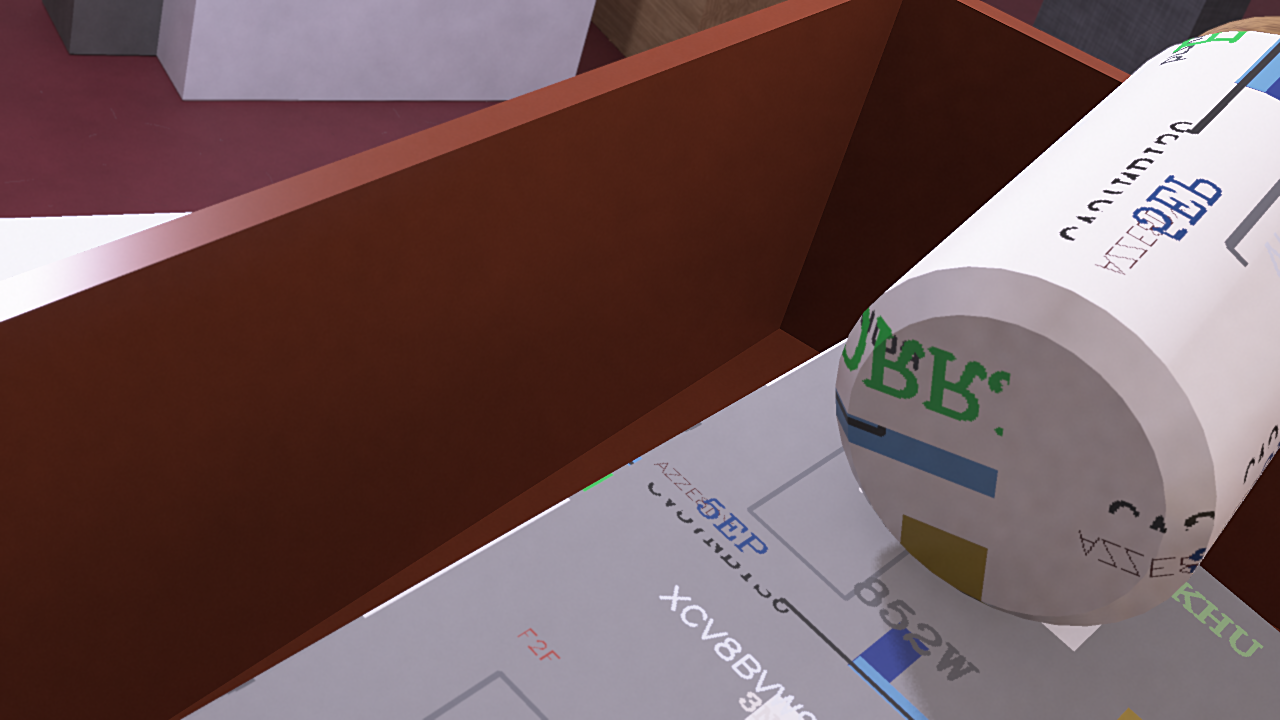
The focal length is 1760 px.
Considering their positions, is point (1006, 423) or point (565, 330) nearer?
point (1006, 423)

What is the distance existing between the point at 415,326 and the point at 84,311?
0.310ft

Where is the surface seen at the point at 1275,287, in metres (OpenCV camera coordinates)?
(0.110, -0.013, 0.305)

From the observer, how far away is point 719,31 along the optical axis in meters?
0.409

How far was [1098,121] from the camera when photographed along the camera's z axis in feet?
1.124

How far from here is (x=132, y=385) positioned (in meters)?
0.284

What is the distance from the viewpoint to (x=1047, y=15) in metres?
2.125

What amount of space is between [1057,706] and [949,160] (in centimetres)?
21.0

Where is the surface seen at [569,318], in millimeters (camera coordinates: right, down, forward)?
(-16, -10, 409)

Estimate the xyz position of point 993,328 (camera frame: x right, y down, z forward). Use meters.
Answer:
(0.057, -0.005, 0.286)

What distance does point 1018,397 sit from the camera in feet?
0.950

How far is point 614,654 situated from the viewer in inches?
11.25

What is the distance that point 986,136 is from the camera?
0.480 m

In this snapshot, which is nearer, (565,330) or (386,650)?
(386,650)

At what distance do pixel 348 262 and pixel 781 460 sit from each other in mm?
89

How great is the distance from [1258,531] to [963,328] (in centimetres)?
22.2

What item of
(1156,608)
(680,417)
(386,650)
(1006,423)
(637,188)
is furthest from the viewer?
(680,417)

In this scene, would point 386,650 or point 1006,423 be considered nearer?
point 386,650

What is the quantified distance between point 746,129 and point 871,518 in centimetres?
13.7

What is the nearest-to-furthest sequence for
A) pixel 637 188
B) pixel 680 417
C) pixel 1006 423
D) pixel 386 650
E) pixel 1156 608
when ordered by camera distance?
pixel 386 650
pixel 1006 423
pixel 1156 608
pixel 637 188
pixel 680 417

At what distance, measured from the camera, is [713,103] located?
1.355 feet

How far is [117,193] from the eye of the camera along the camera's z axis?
6.271ft

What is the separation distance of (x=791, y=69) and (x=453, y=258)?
130mm
